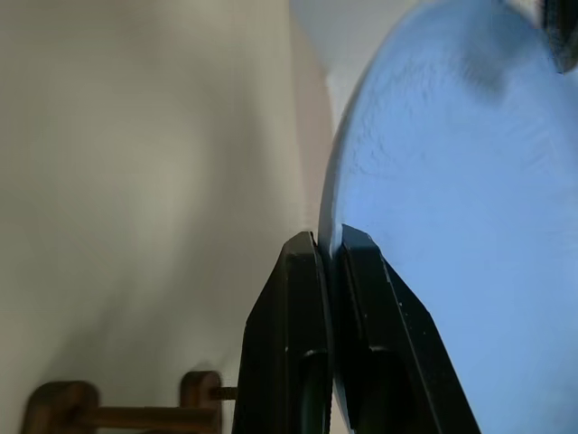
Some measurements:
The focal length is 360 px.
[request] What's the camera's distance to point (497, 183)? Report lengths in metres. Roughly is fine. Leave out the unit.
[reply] 0.15
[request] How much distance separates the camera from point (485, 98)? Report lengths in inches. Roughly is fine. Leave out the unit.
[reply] 6
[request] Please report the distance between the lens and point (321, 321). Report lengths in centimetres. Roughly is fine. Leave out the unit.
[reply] 6
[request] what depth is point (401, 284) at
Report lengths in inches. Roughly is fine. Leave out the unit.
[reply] 3
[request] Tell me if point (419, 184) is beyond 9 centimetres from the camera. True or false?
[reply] True
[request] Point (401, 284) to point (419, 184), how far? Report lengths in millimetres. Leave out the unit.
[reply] 67
